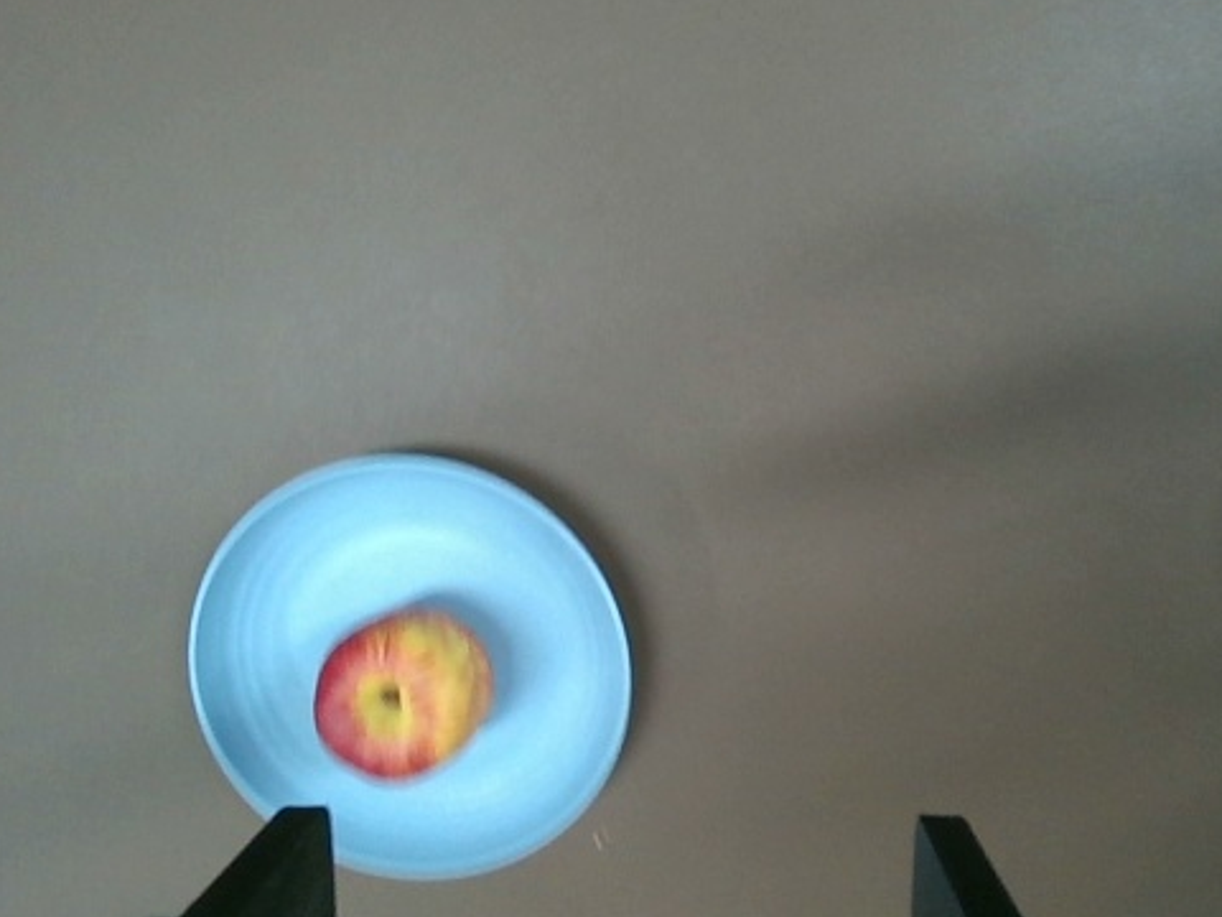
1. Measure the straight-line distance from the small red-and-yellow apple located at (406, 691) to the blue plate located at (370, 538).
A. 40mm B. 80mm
B
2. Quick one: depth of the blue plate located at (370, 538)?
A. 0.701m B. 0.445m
B
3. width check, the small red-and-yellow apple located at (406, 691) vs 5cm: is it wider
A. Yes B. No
A
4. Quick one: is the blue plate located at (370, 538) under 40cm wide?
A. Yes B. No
A
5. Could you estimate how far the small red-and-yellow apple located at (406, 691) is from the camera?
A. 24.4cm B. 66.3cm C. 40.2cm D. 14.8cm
C
